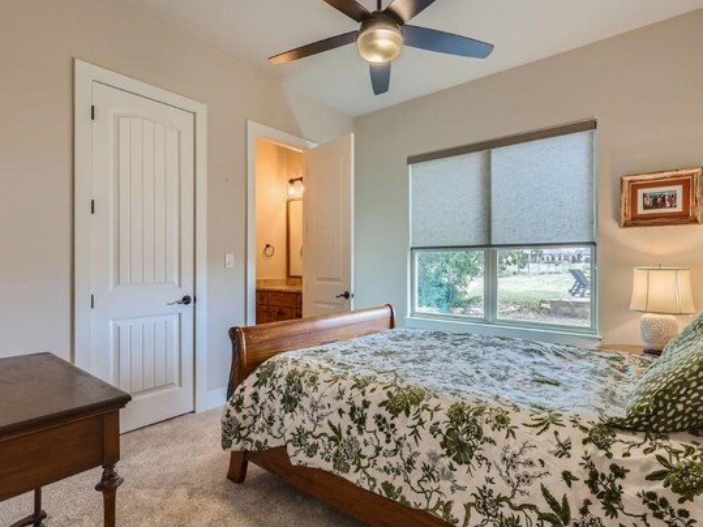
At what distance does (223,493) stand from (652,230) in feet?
10.2

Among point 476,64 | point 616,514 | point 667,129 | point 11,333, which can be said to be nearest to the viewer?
point 616,514

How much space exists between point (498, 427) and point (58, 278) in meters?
2.52

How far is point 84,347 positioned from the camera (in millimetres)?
2559

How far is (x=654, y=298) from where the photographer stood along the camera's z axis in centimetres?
243

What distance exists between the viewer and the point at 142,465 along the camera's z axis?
90.8 inches

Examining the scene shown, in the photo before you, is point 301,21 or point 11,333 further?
point 301,21

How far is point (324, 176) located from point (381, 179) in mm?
826

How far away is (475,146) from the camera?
143 inches

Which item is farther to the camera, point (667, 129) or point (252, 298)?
point (252, 298)

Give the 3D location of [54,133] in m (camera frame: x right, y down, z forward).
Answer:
(-1.73, -0.76, 2.42)

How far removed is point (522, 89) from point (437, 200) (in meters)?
1.16

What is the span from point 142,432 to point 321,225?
209cm

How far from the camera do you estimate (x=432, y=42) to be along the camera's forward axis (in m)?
2.21

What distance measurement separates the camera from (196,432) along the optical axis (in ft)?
9.06

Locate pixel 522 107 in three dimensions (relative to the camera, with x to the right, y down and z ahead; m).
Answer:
(1.42, -1.29, 3.36)

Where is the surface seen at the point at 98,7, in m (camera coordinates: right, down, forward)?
(-1.58, -1.61, 2.59)

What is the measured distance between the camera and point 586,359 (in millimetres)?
2016

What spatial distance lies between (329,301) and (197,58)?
218cm

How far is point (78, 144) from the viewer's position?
2.51m

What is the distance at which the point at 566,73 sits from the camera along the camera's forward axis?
3133mm

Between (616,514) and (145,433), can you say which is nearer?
(616,514)

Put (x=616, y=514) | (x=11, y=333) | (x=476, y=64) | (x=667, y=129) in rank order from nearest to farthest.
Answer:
1. (x=616, y=514)
2. (x=11, y=333)
3. (x=667, y=129)
4. (x=476, y=64)
